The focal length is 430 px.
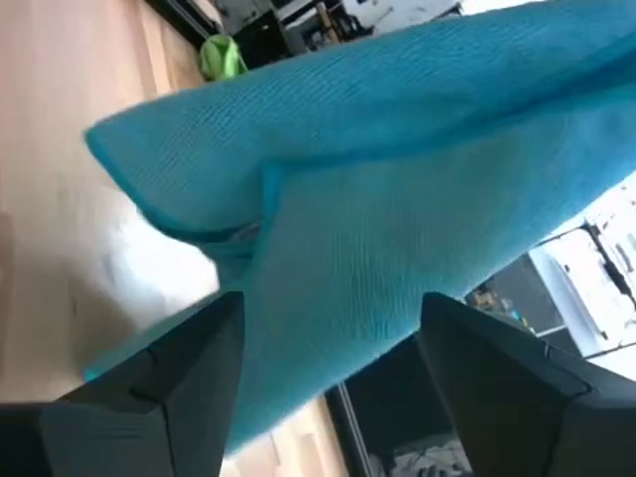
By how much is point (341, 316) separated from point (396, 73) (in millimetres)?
82

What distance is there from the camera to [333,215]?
15.1 cm

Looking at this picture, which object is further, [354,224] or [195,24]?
[195,24]

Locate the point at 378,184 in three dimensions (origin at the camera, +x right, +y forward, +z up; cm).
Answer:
(2.1, 15.1, 1.9)

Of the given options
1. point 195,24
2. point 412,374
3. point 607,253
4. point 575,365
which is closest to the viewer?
point 575,365

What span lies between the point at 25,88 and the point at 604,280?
422.7cm

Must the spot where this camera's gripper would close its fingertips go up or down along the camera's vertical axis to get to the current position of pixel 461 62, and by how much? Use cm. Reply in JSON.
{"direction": "up", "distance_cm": 7.2}

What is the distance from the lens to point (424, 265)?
150 mm

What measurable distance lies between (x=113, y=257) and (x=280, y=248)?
0.596ft

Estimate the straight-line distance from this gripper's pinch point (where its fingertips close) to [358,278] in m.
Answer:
0.042

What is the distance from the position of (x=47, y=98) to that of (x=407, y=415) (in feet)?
8.346

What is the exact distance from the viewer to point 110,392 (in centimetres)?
6.0

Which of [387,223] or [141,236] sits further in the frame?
[141,236]

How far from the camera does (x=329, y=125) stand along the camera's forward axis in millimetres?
140

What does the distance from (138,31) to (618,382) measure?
52.6 centimetres

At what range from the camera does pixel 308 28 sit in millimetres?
3632

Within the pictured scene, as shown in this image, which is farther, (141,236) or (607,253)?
(607,253)

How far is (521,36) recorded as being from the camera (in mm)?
131

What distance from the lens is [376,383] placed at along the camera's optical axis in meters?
2.577

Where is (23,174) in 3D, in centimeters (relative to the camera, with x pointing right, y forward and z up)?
(-17.5, 24.8, 3.8)

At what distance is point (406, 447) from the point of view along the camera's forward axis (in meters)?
2.500

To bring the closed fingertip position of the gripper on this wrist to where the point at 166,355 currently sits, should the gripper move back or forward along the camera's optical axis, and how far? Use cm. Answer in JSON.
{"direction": "back", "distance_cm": 3.8}

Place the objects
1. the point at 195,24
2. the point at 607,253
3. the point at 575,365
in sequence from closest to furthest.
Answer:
the point at 575,365 → the point at 195,24 → the point at 607,253

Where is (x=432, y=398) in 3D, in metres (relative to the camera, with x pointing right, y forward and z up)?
(0.642, 2.440, -0.898)

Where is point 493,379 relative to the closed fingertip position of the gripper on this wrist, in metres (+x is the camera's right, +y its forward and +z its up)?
(0.023, -0.034, -0.006)

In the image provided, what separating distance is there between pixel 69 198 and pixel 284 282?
19.5 centimetres

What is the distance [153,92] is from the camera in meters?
0.430
